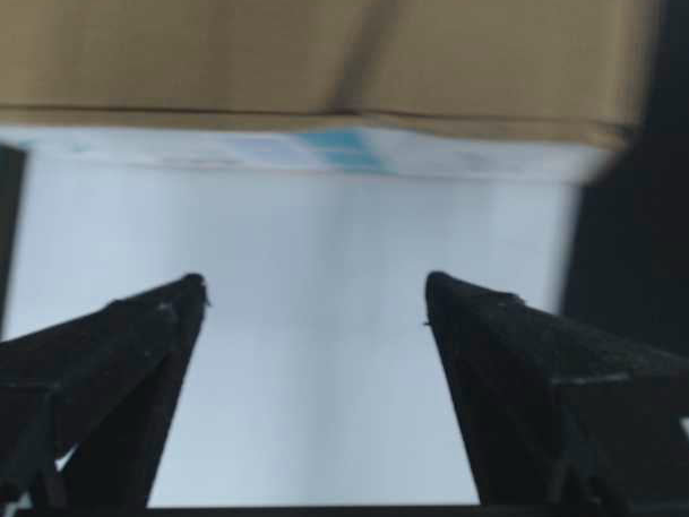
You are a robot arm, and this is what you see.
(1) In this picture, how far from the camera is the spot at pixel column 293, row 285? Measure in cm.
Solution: 28.4 cm.
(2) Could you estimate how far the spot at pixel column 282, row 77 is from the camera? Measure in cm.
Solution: 20.7 cm.
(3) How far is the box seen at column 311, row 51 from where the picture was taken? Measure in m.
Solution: 0.205 m.
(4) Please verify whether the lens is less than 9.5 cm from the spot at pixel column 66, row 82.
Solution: Nope.
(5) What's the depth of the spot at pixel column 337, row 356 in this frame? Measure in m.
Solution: 0.280 m.
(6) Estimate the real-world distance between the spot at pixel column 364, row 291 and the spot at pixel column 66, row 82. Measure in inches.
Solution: 5.1 in.
